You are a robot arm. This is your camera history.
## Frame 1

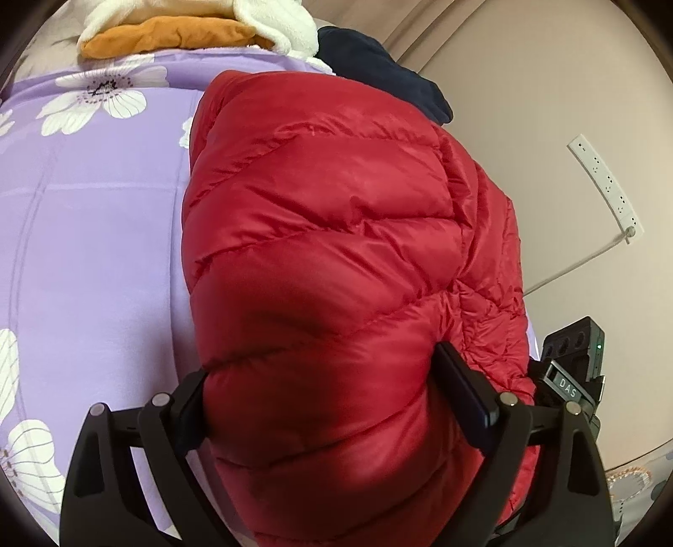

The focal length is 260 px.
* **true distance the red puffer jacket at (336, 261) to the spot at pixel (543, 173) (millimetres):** 1176
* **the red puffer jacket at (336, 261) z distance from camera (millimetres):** 73
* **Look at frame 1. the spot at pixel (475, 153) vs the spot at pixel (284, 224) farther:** spot at pixel (475, 153)
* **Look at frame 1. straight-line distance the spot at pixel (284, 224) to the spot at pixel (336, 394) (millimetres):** 52
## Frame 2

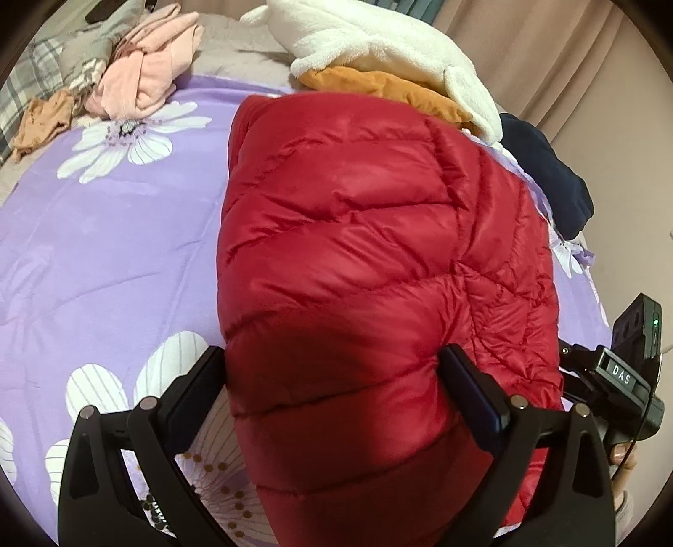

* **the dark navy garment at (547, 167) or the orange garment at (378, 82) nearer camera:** orange garment
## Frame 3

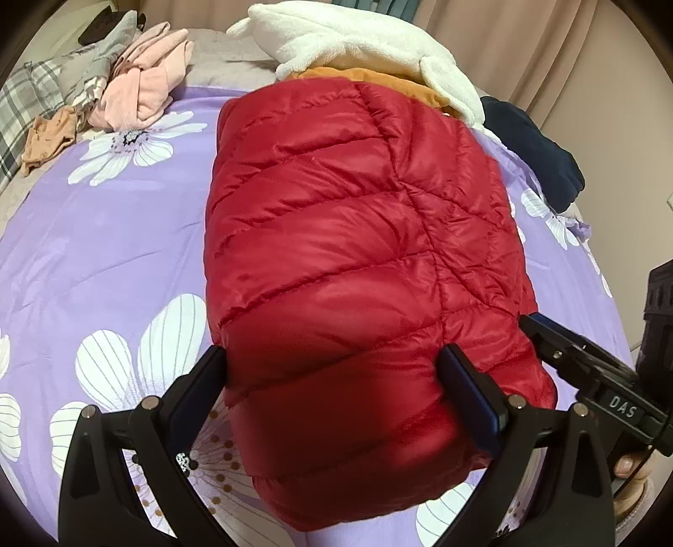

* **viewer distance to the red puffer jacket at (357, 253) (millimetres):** 94
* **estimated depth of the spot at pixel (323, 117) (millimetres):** 101
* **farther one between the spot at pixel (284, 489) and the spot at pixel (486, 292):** spot at pixel (486, 292)
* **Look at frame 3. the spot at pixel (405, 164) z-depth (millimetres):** 103
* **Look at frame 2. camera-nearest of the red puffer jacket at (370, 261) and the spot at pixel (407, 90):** red puffer jacket at (370, 261)
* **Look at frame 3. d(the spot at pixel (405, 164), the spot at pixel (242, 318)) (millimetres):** 93
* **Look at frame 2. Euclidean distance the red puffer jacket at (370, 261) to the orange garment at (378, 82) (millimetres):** 356
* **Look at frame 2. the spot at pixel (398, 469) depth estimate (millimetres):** 71
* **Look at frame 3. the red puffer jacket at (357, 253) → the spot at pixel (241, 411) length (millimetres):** 78
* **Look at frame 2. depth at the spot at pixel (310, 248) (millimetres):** 83
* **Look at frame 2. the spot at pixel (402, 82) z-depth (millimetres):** 297
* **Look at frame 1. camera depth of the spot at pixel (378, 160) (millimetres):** 85
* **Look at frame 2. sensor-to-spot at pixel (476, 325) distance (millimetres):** 105
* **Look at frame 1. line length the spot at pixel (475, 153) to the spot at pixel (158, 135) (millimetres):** 1252
